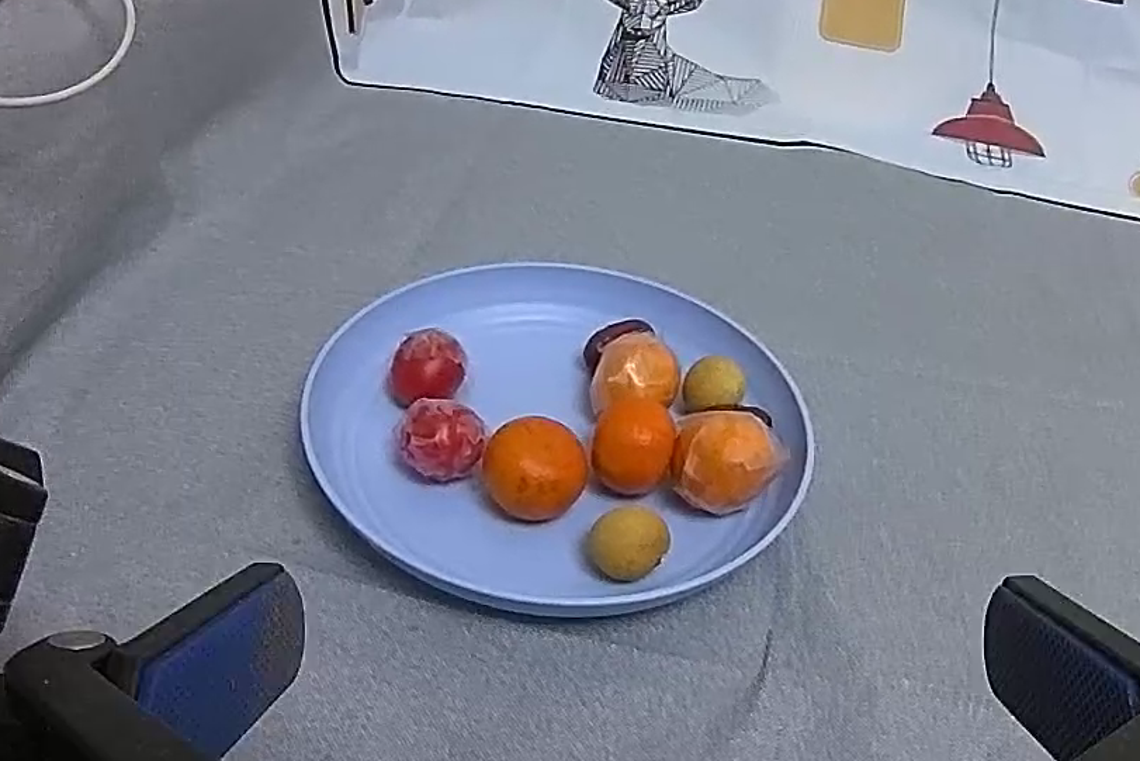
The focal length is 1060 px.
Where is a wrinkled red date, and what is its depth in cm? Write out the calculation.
Location: (440, 439)
Edges: (397, 440), (485, 440)
Size in pixels = 485 - 397 = 88 px
True size ≈ 3.3 cm
Distance = focal length * true size / size in pixels = 1060 * 3.3 / 88 = 39.8 cm
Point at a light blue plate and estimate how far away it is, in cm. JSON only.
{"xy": [526, 324], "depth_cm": 47.4}
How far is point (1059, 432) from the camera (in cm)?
46.4
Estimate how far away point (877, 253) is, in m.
0.575
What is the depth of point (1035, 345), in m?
0.521
